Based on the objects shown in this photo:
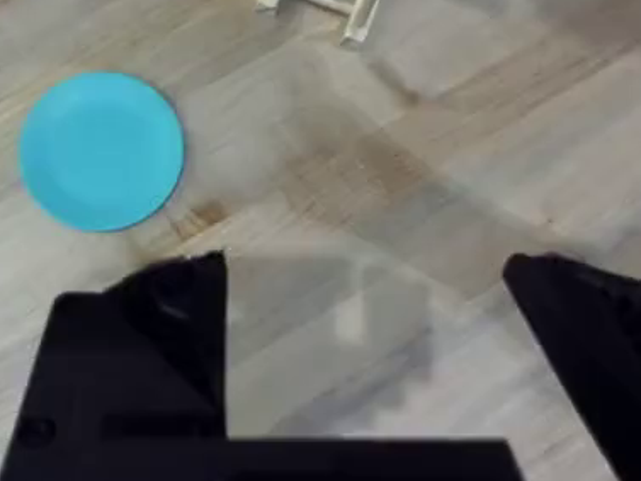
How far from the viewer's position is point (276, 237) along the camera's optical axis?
0.437 m

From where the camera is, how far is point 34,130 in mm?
409

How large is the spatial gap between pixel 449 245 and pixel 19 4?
35.8cm

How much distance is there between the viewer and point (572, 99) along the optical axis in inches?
19.26

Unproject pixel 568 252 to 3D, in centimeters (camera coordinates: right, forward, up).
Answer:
(17.4, 47.4, -0.8)

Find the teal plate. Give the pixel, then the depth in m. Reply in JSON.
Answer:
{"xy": [102, 152], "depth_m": 0.417}

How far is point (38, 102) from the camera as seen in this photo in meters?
0.410

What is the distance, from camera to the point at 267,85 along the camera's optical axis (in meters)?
0.449

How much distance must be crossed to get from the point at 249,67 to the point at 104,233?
16.0cm

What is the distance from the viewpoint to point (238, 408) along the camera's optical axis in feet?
1.372

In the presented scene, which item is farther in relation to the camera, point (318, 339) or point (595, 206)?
point (595, 206)

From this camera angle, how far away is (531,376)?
1.503ft

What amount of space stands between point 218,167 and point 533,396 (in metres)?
0.269

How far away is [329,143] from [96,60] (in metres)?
0.180

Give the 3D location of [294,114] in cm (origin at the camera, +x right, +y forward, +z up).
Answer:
(-1.9, 45.0, 9.2)

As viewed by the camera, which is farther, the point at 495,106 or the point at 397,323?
the point at 495,106

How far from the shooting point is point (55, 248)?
40.8 centimetres

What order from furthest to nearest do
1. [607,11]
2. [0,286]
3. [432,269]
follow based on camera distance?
[607,11]
[432,269]
[0,286]
